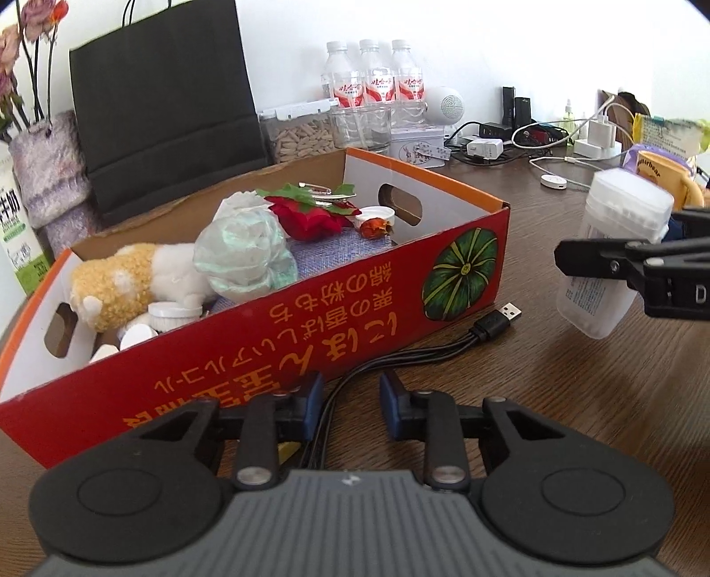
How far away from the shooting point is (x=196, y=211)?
30.4cm

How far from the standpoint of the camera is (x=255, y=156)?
16.36 inches

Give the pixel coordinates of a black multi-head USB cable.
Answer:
(443, 350)

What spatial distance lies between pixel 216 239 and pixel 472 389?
0.168 meters

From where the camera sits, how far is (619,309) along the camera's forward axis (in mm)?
132

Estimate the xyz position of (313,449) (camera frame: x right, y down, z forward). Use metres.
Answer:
(-0.018, 0.069, 0.140)

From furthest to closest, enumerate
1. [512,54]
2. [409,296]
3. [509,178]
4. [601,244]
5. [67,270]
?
[512,54], [509,178], [67,270], [409,296], [601,244]

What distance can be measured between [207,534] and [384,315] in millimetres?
138

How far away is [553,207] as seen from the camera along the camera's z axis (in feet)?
1.109

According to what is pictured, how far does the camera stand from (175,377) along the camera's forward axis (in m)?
0.129

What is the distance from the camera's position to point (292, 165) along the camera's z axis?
0.325 m

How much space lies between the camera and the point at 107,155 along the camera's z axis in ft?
1.081

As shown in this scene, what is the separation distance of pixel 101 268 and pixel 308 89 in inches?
18.36

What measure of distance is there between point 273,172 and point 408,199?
0.144 meters

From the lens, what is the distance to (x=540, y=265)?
246 mm

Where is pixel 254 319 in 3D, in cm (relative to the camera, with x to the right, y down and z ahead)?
(-4.1, 0.9, 13.3)

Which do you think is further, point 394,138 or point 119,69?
point 394,138

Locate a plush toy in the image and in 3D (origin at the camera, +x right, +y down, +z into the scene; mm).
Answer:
(129, 279), at (-163, -13, 203)

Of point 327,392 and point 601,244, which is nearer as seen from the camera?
point 601,244
